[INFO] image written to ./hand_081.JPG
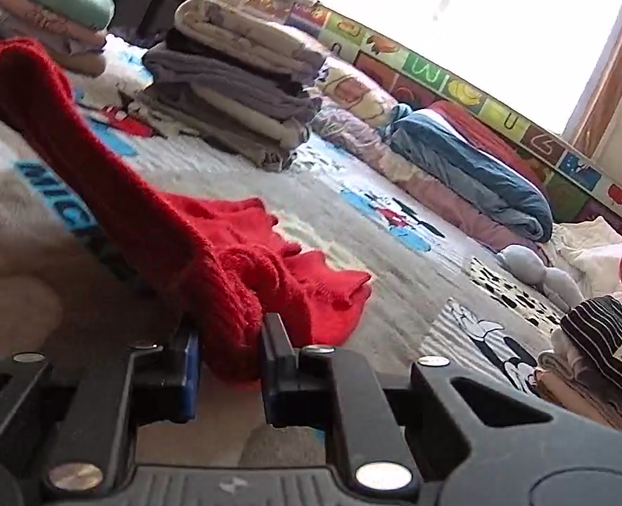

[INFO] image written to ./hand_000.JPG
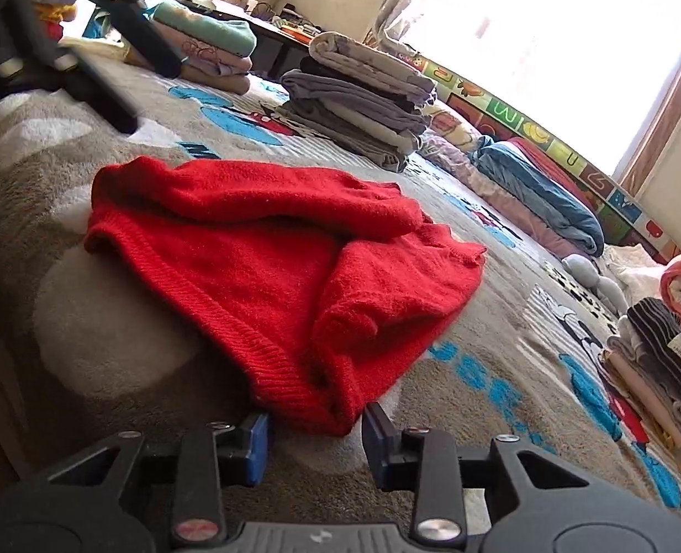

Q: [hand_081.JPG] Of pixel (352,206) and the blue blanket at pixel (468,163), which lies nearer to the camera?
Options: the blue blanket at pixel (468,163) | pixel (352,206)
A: pixel (352,206)
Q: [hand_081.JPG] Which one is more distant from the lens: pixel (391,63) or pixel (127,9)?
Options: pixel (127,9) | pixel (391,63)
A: pixel (127,9)
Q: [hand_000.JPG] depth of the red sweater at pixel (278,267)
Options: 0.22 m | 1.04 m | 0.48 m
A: 0.22 m
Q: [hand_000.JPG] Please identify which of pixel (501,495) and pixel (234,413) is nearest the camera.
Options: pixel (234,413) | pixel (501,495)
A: pixel (501,495)
